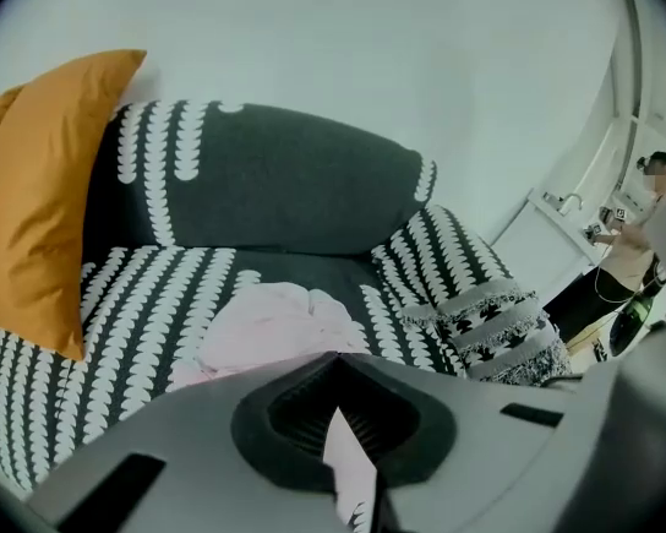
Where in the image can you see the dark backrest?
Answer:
[272, 177]
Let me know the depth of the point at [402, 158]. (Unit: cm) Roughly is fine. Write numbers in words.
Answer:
Thirty-nine centimetres.
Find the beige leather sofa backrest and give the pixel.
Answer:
Not in the image.
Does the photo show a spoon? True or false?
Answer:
False.
